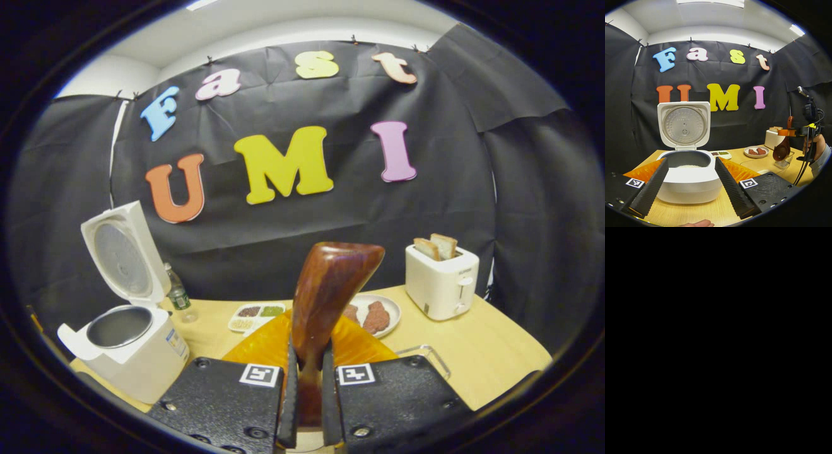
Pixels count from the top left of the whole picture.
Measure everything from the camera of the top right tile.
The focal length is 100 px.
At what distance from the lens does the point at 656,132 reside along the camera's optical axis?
722 millimetres

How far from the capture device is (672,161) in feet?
1.163

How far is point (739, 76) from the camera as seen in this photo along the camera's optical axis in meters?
0.931

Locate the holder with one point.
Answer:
(782,164)

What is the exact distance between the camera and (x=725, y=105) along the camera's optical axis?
2.990ft

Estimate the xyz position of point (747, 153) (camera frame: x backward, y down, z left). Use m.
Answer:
(-0.639, 0.306, -0.216)

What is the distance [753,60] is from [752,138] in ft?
3.194

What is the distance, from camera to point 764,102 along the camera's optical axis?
0.982 metres

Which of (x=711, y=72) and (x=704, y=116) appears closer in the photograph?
(x=704, y=116)

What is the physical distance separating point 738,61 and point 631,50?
1.119 m

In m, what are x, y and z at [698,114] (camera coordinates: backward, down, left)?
(-0.401, 0.006, 0.080)

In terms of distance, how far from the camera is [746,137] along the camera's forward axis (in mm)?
962

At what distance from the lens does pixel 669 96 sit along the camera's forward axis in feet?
2.523

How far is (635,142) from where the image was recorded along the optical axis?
0.645 m

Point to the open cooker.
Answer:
(688, 176)

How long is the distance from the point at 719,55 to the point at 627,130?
1186mm

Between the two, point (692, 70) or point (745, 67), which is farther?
point (745, 67)

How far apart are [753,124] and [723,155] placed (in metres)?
0.514

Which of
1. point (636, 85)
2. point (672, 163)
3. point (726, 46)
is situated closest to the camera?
point (672, 163)
